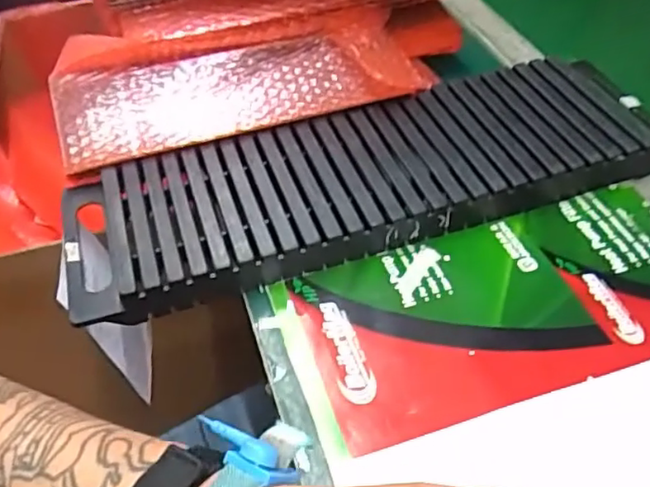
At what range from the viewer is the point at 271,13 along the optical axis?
518 mm

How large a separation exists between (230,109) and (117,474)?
1.042ft

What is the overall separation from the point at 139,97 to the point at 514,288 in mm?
321

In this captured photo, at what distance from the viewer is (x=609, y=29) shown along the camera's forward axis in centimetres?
105.9

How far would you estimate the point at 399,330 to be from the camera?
40.4cm

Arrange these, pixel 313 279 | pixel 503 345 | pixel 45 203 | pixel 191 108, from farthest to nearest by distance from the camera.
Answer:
pixel 45 203 → pixel 191 108 → pixel 313 279 → pixel 503 345

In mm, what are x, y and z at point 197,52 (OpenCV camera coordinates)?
(-104, -156, 504)

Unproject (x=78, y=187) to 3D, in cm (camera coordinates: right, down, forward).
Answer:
(-19.3, -4.4, 47.9)

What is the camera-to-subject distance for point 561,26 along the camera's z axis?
111.7 centimetres

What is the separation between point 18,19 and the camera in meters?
1.043

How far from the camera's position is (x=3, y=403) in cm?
30.3

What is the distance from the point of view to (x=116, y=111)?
1.599ft

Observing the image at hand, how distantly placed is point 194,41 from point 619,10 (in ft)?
2.674

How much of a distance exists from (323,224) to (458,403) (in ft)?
0.481

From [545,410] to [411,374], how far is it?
0.254ft

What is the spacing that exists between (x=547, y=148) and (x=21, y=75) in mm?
937

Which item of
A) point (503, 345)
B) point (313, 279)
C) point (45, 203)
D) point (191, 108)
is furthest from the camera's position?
point (45, 203)

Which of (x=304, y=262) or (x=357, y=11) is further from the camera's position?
(x=357, y=11)

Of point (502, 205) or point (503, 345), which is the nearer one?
point (503, 345)

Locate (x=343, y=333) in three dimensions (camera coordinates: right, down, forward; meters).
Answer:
(0.012, 0.058, 0.402)

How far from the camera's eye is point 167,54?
0.500 m

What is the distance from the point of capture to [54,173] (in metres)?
1.085

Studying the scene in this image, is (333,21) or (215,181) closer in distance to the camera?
(215,181)
